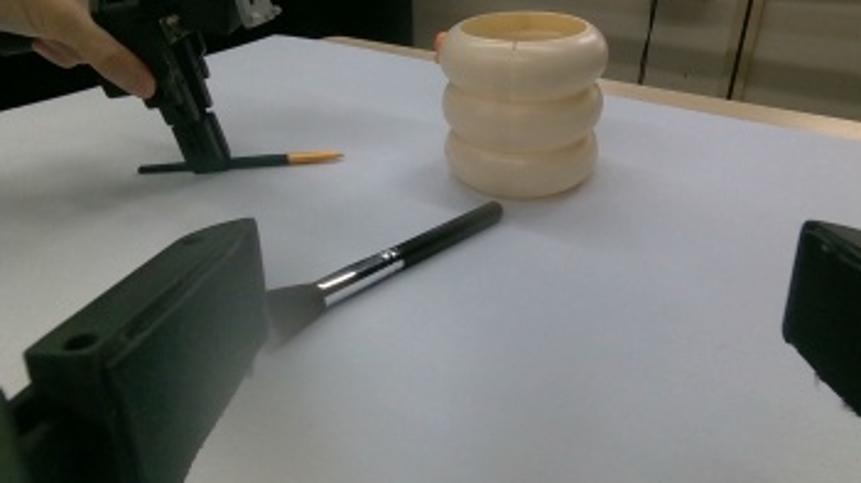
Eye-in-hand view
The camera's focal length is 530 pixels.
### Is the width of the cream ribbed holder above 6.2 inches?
no

